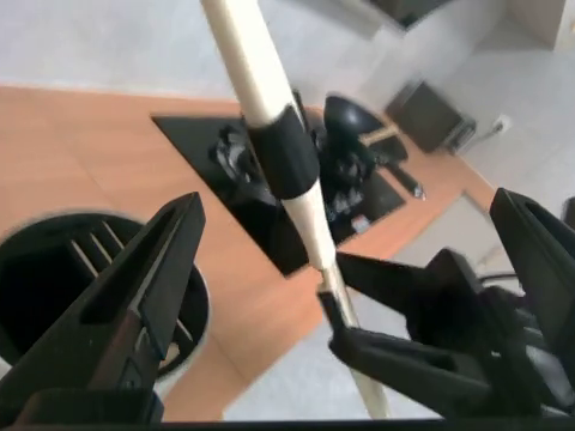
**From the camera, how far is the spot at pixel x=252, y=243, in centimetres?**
70.0cm

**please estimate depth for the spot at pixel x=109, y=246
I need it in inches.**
10.9in

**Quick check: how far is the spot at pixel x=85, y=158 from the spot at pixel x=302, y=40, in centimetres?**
68.3cm

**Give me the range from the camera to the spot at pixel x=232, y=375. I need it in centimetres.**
49.1cm

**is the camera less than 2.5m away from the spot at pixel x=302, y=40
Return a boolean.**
true

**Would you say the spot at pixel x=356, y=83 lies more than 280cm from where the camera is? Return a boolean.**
false

